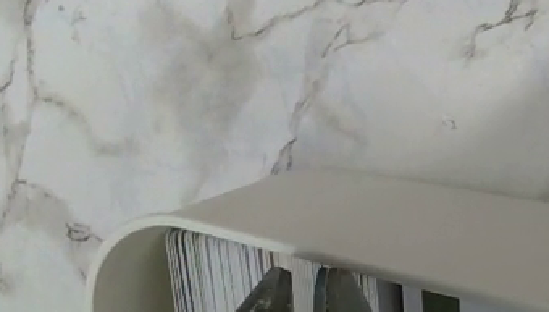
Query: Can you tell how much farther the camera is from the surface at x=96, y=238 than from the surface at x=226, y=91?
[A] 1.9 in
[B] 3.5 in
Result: [A]
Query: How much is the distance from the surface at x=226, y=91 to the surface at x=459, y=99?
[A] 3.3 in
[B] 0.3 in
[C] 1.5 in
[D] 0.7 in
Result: [A]
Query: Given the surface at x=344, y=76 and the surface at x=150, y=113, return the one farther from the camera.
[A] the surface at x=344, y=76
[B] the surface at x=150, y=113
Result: [B]
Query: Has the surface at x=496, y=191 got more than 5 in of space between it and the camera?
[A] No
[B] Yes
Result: [B]
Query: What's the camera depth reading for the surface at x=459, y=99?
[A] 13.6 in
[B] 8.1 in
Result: [B]
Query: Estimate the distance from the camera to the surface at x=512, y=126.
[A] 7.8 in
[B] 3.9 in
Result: [A]
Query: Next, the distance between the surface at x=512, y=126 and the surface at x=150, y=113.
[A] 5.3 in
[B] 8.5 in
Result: [A]
